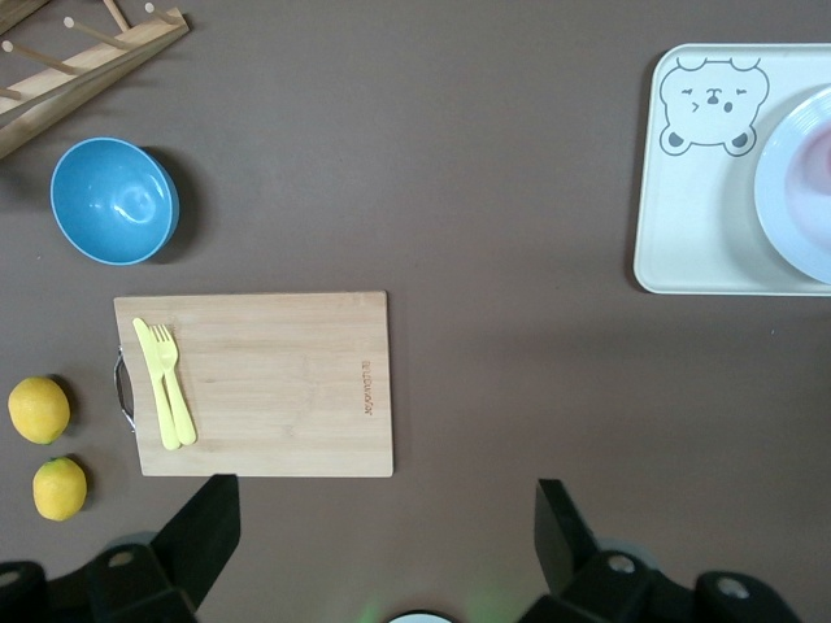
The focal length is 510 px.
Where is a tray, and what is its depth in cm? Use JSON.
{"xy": [703, 243], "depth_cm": 57.3}
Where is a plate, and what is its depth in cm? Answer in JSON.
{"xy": [792, 188], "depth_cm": 55.7}
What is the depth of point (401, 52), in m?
0.543
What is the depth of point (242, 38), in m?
0.545
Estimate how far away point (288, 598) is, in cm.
70.0
